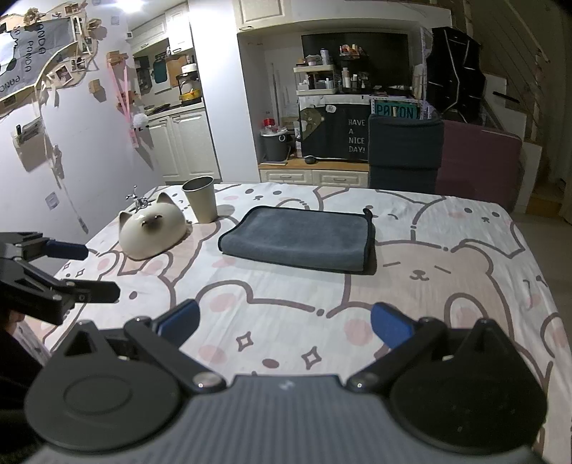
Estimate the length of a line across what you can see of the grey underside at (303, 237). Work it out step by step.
Physical size ≈ 28.2 cm
Endpoints: (231, 231), (365, 244)
Size in the image = √((365 - 231)² + (244 - 231)²) = 135 px
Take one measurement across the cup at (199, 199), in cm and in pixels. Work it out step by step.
Physical size ≈ 6.6 cm
Endpoints: (188, 201), (215, 198)
Size in the image = √((215 - 188)² + (201 - 198)²) = 27 px
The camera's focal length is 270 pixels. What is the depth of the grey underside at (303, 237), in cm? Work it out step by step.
Depth = focal length × physical size / size in the image = 270 × 28.2 / 135 = 56.4 cm
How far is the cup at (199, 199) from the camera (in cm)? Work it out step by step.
Depth = focal length × physical size / size in the image = 270 × 6.6 / 27 = 66.0 cm
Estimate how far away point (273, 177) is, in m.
2.401
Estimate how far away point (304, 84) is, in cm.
190.9
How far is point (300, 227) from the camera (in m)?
0.573
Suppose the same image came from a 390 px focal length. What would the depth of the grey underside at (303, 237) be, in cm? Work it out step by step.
Depth = focal length × physical size / size in the image = 390 × 28.2 / 135 = 81.5 cm
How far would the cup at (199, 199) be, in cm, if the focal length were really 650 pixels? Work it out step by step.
Depth = focal length × physical size / size in the image = 650 × 6.6 / 27 = 158.9 cm
